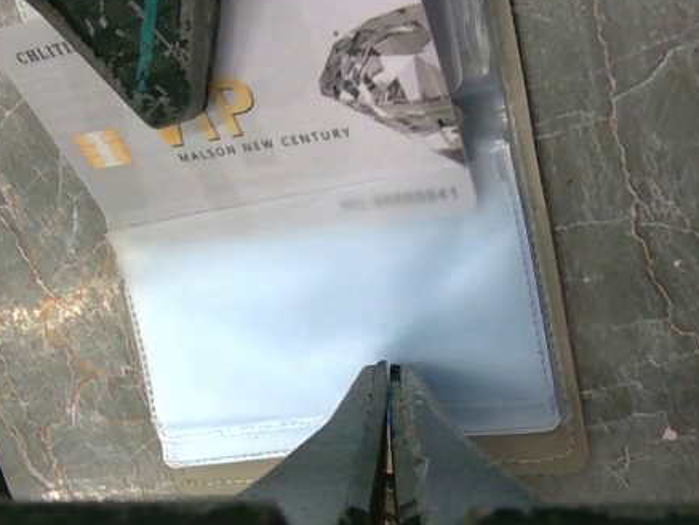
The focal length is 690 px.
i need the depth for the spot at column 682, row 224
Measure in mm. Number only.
127
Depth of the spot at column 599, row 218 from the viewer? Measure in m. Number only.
0.13
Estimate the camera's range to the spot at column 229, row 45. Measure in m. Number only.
0.12
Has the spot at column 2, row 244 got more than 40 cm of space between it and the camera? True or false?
false
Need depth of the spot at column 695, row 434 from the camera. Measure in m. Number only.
0.14
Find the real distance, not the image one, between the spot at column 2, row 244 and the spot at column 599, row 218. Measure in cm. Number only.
15
